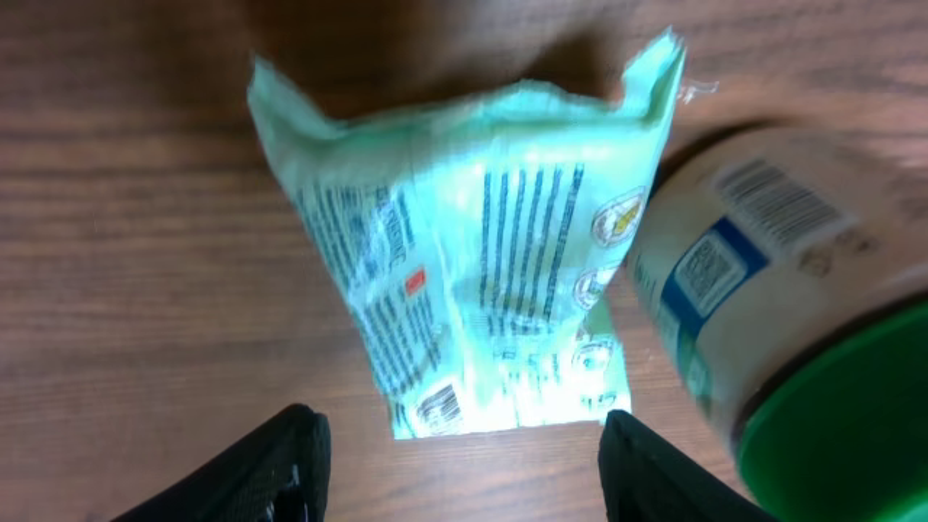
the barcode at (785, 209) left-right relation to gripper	right
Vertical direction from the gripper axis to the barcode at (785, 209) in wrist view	up
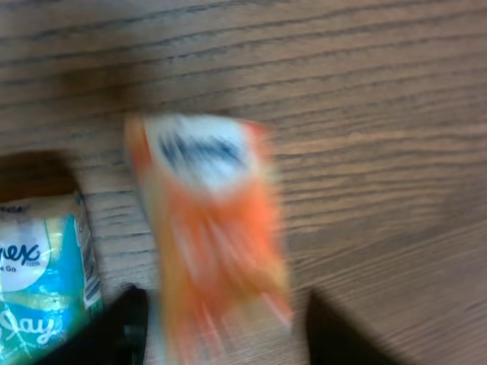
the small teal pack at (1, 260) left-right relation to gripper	left
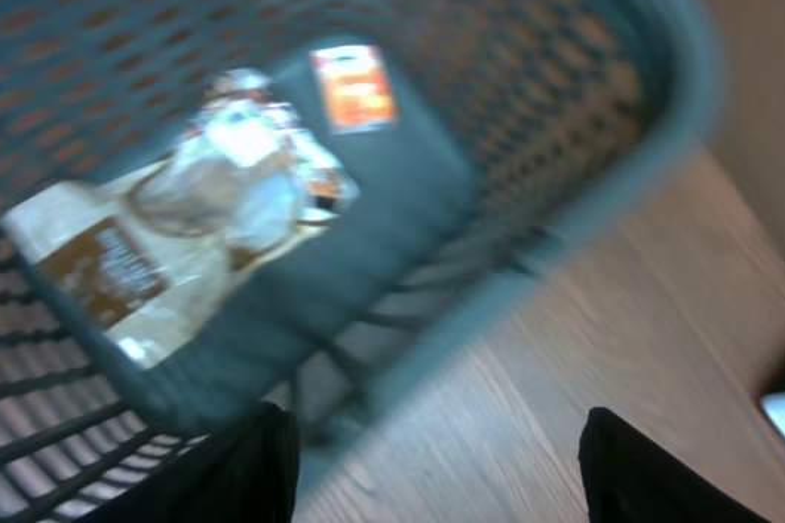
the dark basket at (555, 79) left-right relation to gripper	right
